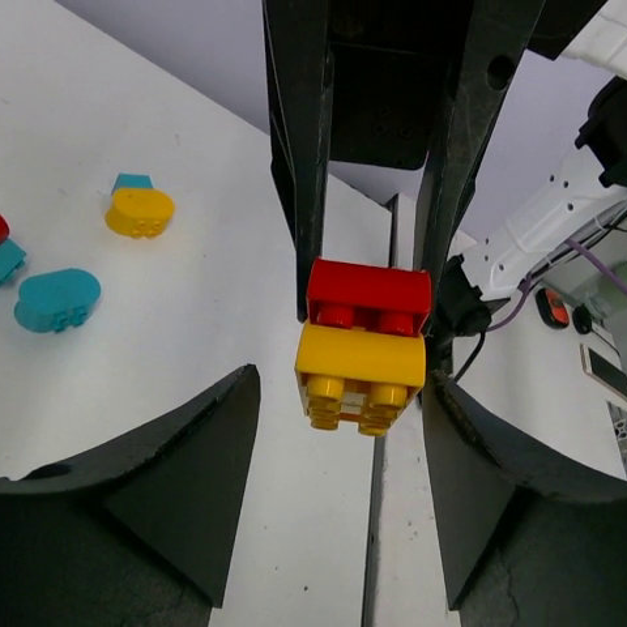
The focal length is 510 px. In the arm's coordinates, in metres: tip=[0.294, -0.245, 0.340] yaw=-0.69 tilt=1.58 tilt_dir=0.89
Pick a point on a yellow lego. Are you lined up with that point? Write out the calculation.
Yellow lego: at (358, 375)
Spot straight below the gripper: (338, 377)
Gap right in the image ≈ -0.007 m (measured in the arm's xy plane; from this camera angle, the point appears right of the landing spot)
Gap up in the image ≈ -0.015 m
Image right, in the arm's axes = (cos(yaw), sin(yaw)) = (cos(-0.69), sin(-0.69)) = (0.771, -0.637)
Image up, in the arm's axes = (-sin(yaw), cos(yaw)) = (0.637, 0.771)
Move = gap right × image right + gap up × image up = -0.007 × (0.771, -0.637) + (-0.015) × (0.637, 0.771) = (-0.015, -0.007) m
Target = tip + move = (0.294, -0.245) + (-0.015, -0.007) = (0.279, -0.252) m
Distance to move = √((-0.015)² + (-0.007)²) = 0.017 m
Lined up (within 0.02 m)? 0.017 < 0.02, so yes
